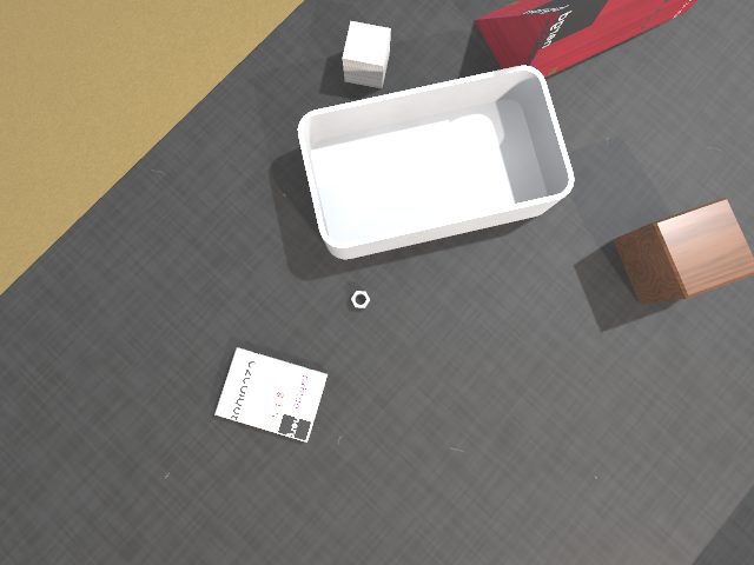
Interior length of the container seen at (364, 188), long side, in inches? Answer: 5.2 inches.
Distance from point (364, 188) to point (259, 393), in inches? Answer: 5.2 inches.
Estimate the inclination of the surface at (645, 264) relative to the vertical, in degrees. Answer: 0°.
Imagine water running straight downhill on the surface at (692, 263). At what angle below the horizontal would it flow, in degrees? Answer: 0°.
